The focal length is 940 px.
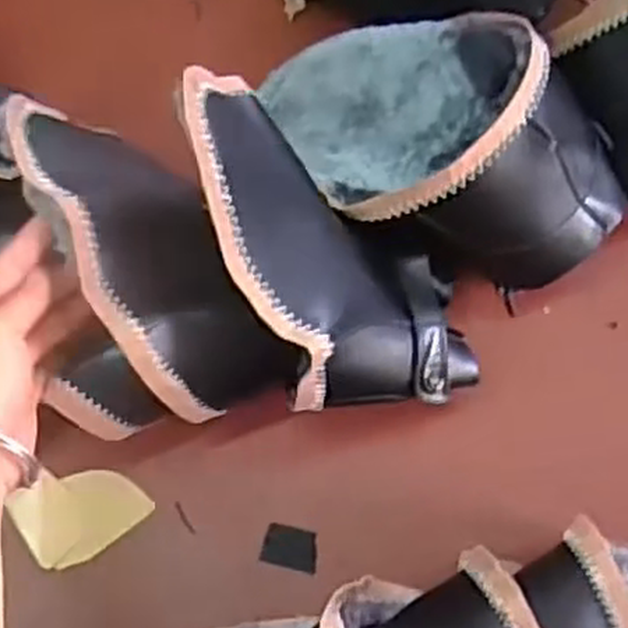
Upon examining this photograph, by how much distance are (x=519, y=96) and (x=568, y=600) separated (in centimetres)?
30.1

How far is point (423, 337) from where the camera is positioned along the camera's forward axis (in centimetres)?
60.7

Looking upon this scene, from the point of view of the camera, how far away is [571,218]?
2.104 ft

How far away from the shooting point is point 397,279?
0.62 metres

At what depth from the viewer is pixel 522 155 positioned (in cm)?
60.0

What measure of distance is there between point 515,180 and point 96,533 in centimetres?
36.8

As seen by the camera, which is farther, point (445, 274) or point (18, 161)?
point (445, 274)

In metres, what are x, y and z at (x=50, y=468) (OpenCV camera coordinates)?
(-0.191, 0.112, 0.667)

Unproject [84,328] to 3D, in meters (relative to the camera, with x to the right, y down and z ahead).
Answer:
(-0.144, 0.010, 0.587)

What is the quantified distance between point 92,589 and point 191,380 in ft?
0.72

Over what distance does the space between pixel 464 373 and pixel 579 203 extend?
0.14m

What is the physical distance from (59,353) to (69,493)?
127 millimetres

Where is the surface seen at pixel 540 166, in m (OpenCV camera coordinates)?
(0.139, -0.089, 0.608)

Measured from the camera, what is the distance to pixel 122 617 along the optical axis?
71.5 centimetres

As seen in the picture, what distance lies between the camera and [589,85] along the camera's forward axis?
26.42 inches

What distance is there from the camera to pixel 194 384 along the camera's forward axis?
58.5 cm

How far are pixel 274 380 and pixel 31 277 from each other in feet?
0.56

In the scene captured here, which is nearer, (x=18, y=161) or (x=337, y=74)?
(x=18, y=161)

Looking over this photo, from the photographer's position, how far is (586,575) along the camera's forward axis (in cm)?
54.3

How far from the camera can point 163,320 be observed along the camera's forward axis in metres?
0.56
